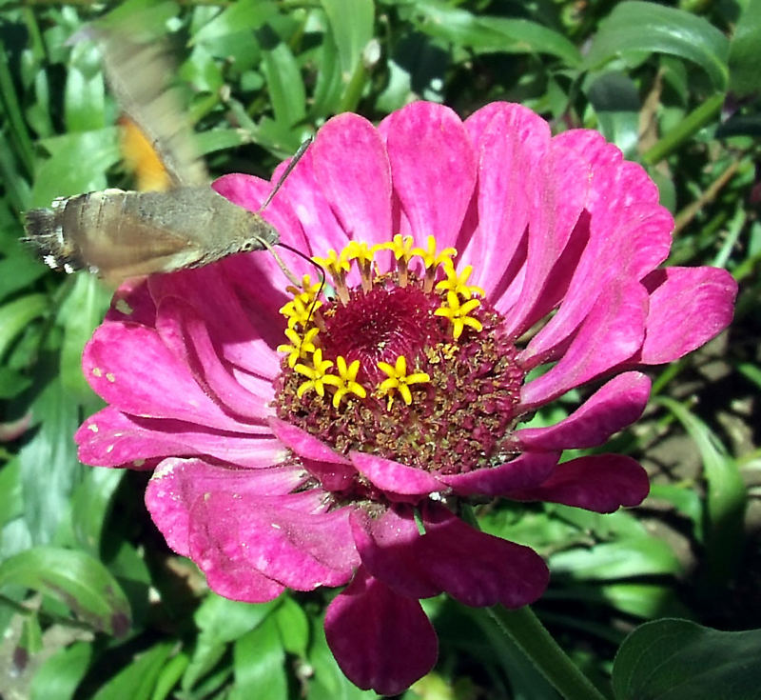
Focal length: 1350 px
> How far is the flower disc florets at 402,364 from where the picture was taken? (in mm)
Depth: 141mm.
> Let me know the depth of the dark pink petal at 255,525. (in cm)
Roughly 12.5cm from the viewpoint.
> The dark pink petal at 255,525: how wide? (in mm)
Best guess: 13mm.
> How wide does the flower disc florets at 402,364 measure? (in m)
That'd be about 0.027m.
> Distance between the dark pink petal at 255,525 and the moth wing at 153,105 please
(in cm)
Roughly 4.7cm in a straight line.
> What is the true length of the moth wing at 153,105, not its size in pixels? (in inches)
0.7in end to end.
